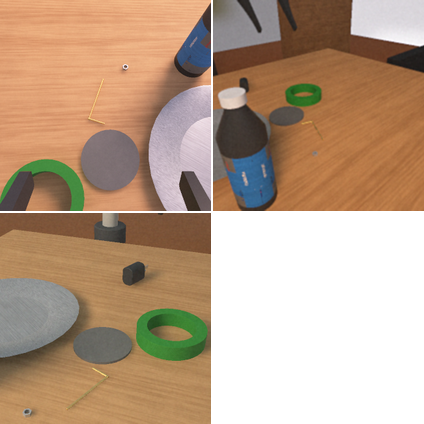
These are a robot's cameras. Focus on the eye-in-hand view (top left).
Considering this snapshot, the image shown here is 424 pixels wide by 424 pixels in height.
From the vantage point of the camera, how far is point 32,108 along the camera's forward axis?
34.2 centimetres

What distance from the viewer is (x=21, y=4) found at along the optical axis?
41.5 centimetres

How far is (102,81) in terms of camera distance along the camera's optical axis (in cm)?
36.5

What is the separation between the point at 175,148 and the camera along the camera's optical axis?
32.8cm

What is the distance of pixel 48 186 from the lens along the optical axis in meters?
0.304

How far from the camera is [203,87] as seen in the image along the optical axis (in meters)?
0.358

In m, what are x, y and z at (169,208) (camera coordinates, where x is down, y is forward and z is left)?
(0.143, 0.289, -0.089)

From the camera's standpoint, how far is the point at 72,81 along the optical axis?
36.4 cm

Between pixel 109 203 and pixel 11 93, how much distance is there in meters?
0.235

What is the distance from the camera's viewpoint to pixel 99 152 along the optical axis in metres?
0.321

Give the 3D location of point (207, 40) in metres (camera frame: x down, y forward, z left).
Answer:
(-0.094, 0.295, -0.147)

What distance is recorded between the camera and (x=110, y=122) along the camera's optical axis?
1.126 feet

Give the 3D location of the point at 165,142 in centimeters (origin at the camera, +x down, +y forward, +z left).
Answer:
(5.8, 32.5, -9.4)
